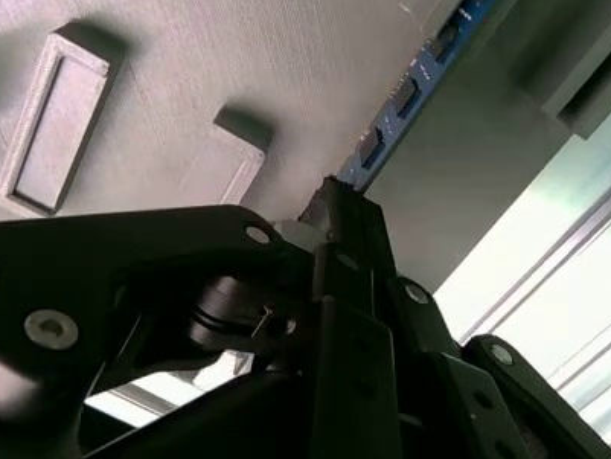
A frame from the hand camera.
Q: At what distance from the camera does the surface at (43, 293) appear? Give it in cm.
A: About 7.7 cm
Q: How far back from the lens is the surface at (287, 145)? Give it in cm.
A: About 18.0 cm
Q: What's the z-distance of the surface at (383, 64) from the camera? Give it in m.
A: About 0.168 m
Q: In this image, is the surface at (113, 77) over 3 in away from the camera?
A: Yes
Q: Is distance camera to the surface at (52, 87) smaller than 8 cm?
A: No
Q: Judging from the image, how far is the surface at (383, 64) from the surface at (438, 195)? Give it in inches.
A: About 1.7 in
